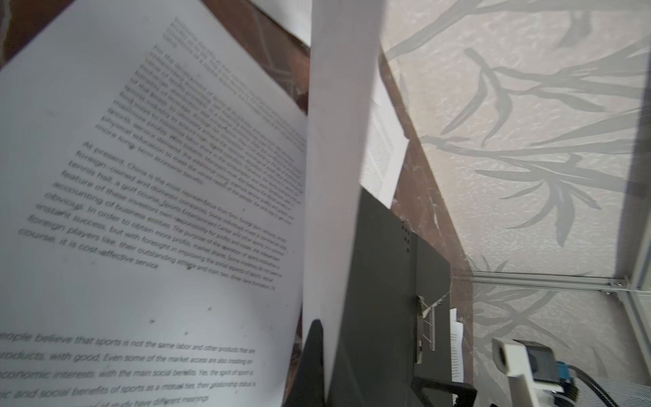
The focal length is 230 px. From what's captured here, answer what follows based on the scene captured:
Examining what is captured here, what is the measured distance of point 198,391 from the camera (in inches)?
5.48

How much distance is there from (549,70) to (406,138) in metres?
0.257

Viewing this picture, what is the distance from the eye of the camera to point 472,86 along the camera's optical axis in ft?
1.517

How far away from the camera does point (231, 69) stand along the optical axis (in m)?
0.184

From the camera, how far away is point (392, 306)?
1.109 ft

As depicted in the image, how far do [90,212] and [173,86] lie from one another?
0.086 meters

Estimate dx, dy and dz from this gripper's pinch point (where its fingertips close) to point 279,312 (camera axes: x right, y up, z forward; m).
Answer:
(-0.036, -0.035, 0.097)

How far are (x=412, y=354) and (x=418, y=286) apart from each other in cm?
10.5

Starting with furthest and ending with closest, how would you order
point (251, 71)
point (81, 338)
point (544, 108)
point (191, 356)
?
point (544, 108)
point (251, 71)
point (191, 356)
point (81, 338)

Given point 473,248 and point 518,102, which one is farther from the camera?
point 473,248

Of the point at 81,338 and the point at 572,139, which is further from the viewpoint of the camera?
the point at 572,139

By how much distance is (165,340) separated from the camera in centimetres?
13.1

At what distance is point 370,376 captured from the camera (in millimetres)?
277

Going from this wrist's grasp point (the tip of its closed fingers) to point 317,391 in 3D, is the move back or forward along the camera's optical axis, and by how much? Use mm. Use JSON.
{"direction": "back", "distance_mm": 33}

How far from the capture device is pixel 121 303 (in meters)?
0.119

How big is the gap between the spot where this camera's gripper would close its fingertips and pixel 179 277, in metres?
0.099

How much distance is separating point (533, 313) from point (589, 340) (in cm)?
12.0

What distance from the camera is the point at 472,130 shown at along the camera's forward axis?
1.711 ft

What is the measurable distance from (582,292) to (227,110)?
105.9cm

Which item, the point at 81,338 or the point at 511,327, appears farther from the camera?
the point at 511,327

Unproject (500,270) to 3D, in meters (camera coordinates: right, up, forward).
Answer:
(0.636, -0.230, 0.822)

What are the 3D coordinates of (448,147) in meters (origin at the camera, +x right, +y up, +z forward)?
(0.309, 0.129, 0.569)

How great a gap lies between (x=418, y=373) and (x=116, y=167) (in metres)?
0.469

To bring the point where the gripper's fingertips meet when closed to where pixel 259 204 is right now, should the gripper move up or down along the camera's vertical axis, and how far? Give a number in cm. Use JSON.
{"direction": "up", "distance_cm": 4.9}

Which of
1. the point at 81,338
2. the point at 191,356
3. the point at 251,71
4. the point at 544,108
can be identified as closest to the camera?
the point at 81,338

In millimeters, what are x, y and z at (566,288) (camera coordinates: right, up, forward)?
(757, -251, 712)

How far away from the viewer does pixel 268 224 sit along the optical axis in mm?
192
